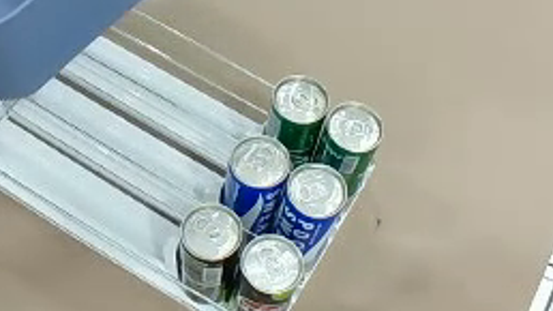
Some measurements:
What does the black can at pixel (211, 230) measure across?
Probably around 4.9 cm.
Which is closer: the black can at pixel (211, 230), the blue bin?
The blue bin, it seems.
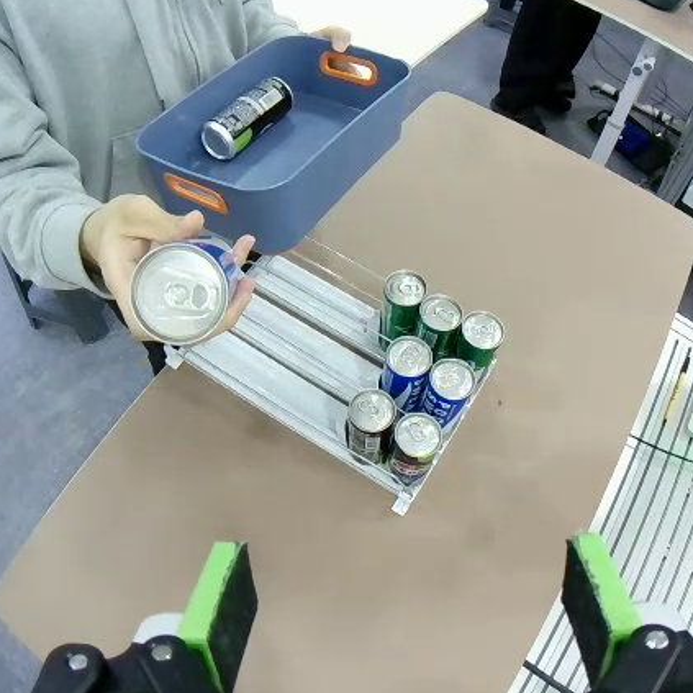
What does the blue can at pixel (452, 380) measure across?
Probably around 4.4 cm.
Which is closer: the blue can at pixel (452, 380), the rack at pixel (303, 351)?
The blue can, it seems.
